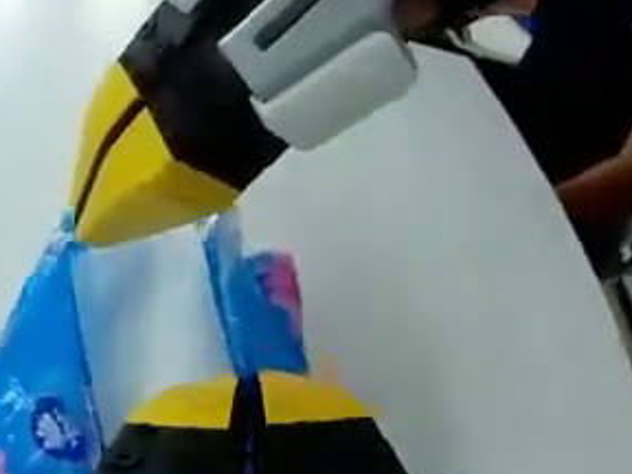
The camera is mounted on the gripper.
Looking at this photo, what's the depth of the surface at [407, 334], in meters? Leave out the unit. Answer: 0.216
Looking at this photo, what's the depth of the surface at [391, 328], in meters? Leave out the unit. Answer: 0.216
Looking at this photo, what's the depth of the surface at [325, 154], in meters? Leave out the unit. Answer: 0.294
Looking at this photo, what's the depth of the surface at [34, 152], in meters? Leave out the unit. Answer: 0.225
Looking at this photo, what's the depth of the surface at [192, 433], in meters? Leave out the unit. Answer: 0.086
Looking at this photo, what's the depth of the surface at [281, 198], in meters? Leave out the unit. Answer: 0.255
